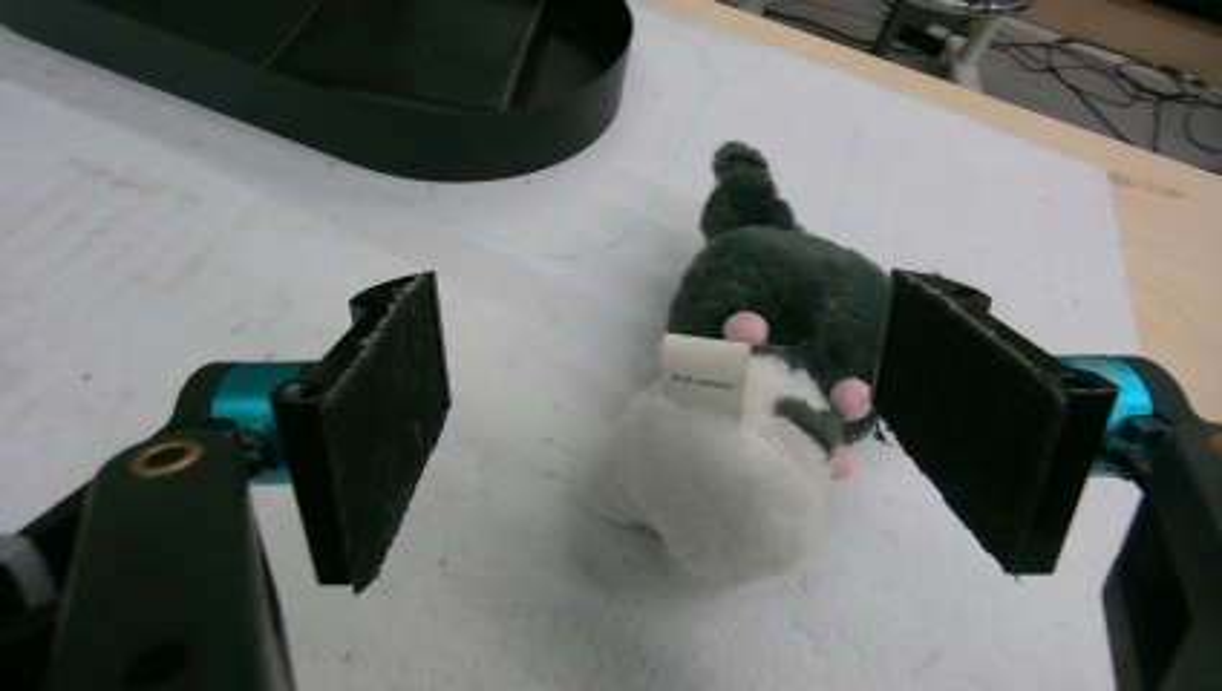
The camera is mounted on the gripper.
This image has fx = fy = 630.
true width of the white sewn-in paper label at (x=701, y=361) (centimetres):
1.7
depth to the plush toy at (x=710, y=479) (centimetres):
12.8
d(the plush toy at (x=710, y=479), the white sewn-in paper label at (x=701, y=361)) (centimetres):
2.4
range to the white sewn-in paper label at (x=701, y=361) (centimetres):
12.7
